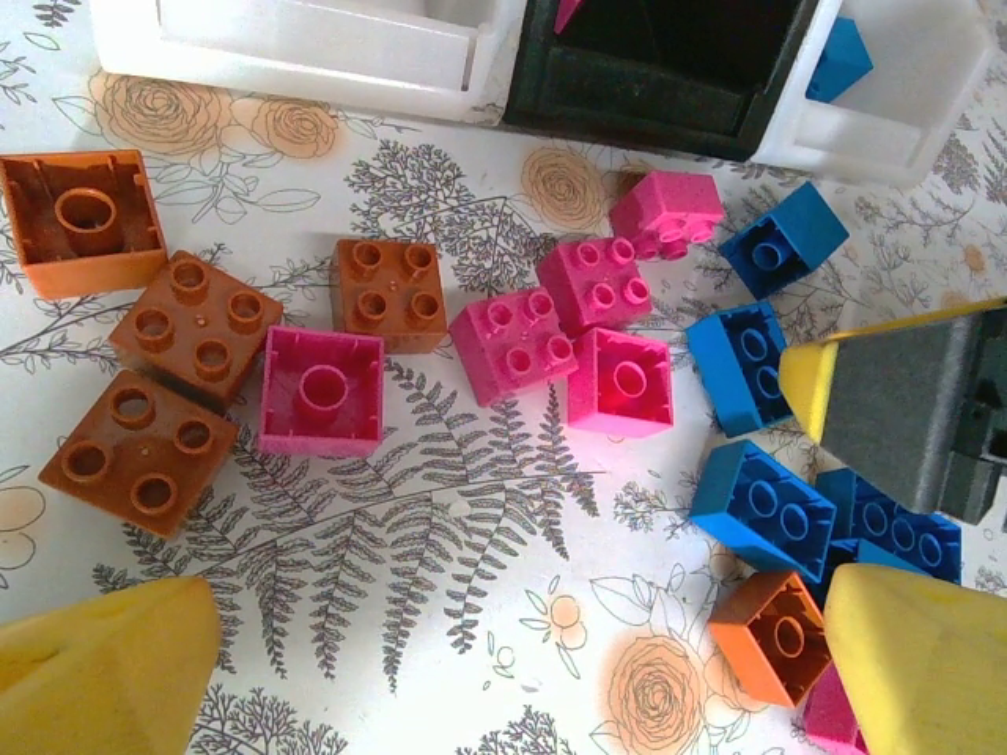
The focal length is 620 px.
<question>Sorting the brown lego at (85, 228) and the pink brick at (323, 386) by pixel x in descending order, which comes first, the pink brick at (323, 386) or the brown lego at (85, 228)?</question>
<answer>The pink brick</answer>
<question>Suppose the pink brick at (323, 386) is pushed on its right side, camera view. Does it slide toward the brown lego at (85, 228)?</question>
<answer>Yes</answer>
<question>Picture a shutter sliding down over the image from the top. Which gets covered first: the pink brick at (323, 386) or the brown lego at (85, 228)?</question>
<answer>The brown lego</answer>
